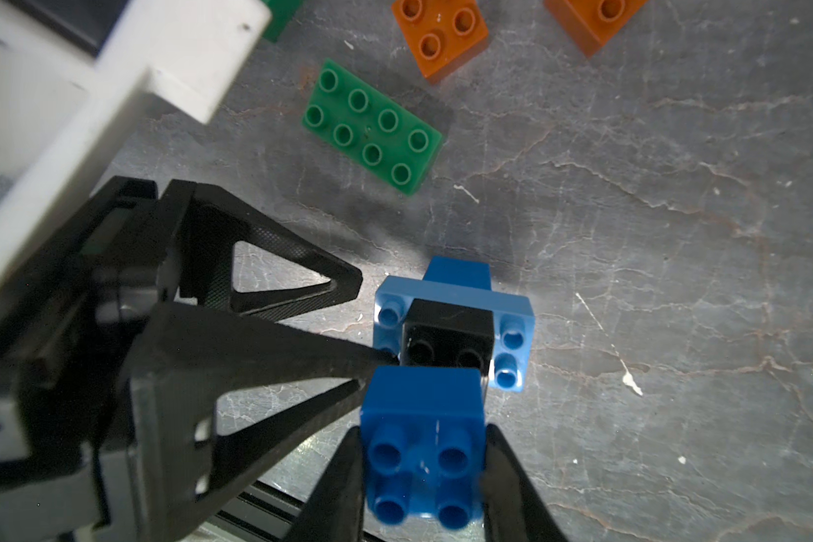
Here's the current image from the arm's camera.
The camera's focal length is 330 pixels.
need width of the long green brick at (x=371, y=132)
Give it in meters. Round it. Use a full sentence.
The long green brick at (x=371, y=132) has a width of 0.03 meters.
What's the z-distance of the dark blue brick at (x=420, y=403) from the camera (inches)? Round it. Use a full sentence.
The camera is separated from the dark blue brick at (x=420, y=403) by 3 inches.
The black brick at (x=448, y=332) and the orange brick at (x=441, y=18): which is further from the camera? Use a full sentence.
Between the black brick at (x=448, y=332) and the orange brick at (x=441, y=18), the object deeper in the scene is the orange brick.
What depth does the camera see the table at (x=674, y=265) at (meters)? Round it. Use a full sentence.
The estimated depth of the table at (x=674, y=265) from the camera is 0.17 meters.
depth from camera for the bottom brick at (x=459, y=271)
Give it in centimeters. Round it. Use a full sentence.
Seen from the camera, the bottom brick at (x=459, y=271) lies at a depth of 17 centimeters.
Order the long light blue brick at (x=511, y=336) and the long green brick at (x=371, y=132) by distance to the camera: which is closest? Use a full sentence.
The long light blue brick at (x=511, y=336) and the long green brick at (x=371, y=132) differ in depth, and the closer of them is the long light blue brick.
